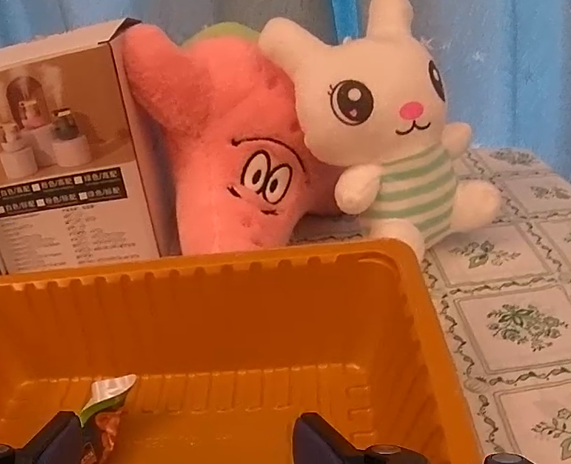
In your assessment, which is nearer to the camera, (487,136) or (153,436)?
(153,436)

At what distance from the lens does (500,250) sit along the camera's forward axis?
16.01 inches

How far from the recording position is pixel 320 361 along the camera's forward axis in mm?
314

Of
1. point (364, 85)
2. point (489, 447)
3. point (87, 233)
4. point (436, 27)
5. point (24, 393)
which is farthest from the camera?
point (436, 27)

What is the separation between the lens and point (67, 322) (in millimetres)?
310

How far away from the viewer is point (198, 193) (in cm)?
39.2

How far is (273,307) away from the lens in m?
0.304

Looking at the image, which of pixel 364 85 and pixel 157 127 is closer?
pixel 364 85

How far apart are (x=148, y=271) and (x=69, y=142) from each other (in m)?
0.138

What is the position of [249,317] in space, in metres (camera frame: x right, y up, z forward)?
(-0.020, -0.047, 0.306)

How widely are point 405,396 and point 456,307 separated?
131 millimetres

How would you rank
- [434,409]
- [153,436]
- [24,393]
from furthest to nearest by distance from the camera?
[24,393] > [153,436] > [434,409]

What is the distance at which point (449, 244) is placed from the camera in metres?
0.421

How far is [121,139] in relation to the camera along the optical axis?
1.241ft

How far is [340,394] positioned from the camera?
0.966 feet

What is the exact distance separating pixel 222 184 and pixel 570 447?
0.279 m

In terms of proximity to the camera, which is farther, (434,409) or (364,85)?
(364,85)

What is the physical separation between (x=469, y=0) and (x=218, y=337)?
1.396 feet

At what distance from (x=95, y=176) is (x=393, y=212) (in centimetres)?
21.4

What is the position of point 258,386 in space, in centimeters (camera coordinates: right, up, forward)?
(-1.4, -8.7, 30.6)

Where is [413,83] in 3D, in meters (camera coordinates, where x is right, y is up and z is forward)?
(0.089, 0.101, 0.361)

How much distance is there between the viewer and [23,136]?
368mm

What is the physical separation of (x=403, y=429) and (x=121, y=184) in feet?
0.870
